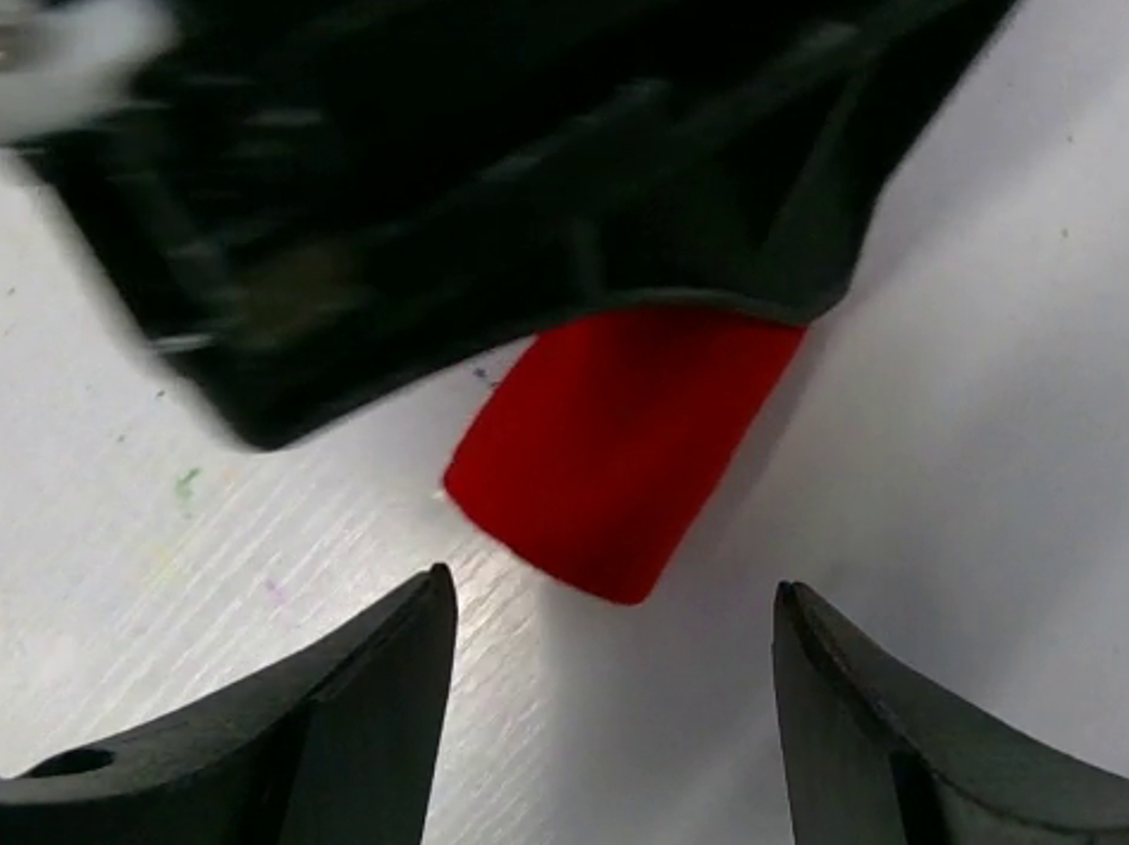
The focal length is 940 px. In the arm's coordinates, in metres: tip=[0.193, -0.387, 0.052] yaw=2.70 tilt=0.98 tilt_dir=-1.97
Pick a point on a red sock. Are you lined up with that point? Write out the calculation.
Red sock: pixel (597, 452)
Going straight down, the gripper lands at: (620, 598)
Offset right in the picture: about -0.003 m
Offset up in the picture: about 0.025 m
Picture right, in the arm's axes = (cos(yaw), sin(yaw)) = (cos(2.70), sin(2.70)) = (-0.904, 0.427)
Picture up, in the arm's axes = (-sin(yaw), cos(yaw)) = (-0.427, -0.904)
Move = offset right * picture right + offset up * picture up = -0.003 * (-0.904, 0.427) + 0.025 * (-0.427, -0.904) = (-0.008, -0.024) m
Target = tip + move = (0.193, -0.387) + (-0.008, -0.024) = (0.185, -0.411) m
Length of the move = sqrt((-0.008)^2 + (-0.024)^2) = 0.025 m
Lined up (within 0.02 m)? 0.025 >= 0.02, so no
